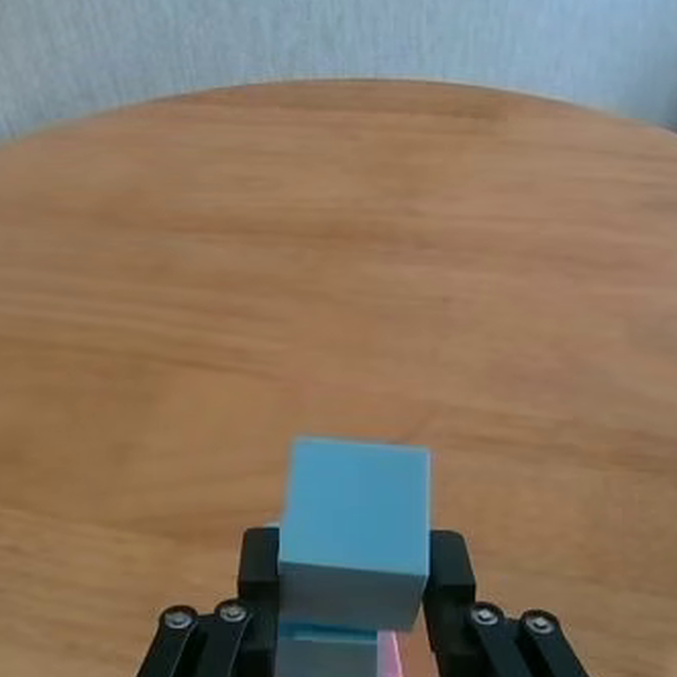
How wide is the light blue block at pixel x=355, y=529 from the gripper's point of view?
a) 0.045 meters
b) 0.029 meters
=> b
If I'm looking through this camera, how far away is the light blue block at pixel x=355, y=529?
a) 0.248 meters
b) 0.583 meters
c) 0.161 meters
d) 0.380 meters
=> c
